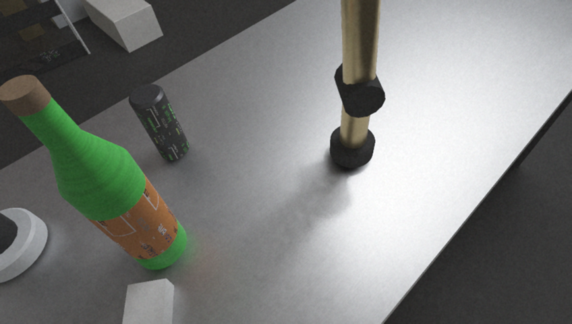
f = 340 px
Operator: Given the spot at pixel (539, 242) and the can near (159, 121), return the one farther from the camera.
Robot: spot at pixel (539, 242)
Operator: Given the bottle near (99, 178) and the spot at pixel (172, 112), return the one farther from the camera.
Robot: spot at pixel (172, 112)
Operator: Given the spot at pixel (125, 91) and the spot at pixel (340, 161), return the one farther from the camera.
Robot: spot at pixel (125, 91)
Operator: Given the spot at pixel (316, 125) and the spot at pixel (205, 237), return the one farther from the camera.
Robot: spot at pixel (316, 125)
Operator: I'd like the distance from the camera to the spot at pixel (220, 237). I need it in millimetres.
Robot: 501
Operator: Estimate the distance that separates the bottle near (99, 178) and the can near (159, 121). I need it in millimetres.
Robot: 210
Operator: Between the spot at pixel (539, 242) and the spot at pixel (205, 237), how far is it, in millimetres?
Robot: 1190
